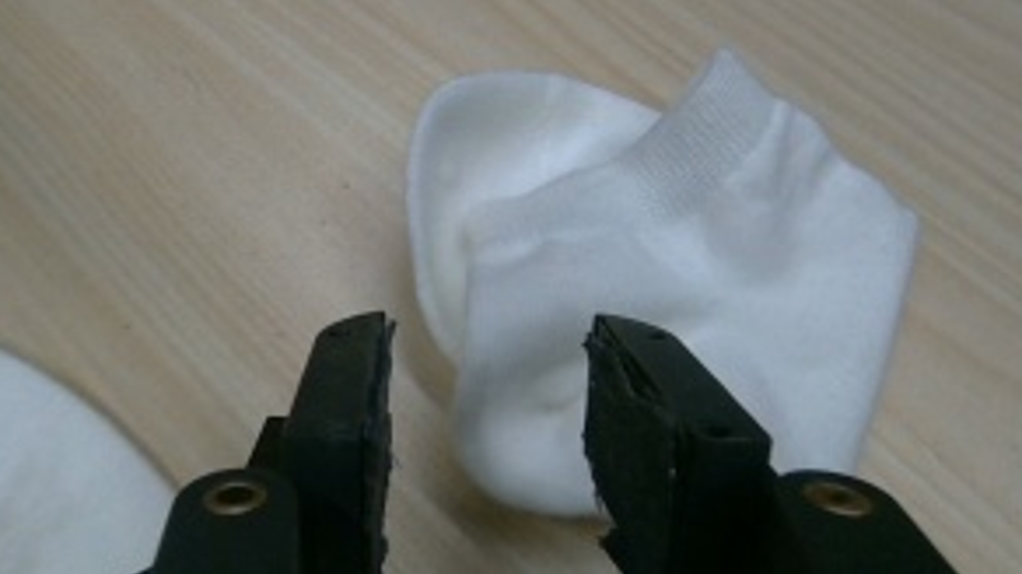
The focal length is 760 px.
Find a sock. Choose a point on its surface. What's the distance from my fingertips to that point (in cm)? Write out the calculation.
Where the fingertips would meet: pixel (481, 387), depth ≈ 11.2 cm
Sock: pixel (687, 218), depth ≈ 14.0 cm
Ahead = object depth − fingertip depth = 14.0 − 11.2 = 2.8 cm
Right of the fingertips ≈ 4.0 cm
Down from the fingertips ≈ -2.9 cm
Total distance = √(ahead² + right² + down²) = √(2.8² + 4.0² + (-2.9)²) = 5.7 cm
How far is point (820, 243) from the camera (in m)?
0.143
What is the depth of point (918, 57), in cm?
19.0
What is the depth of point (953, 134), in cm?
18.0
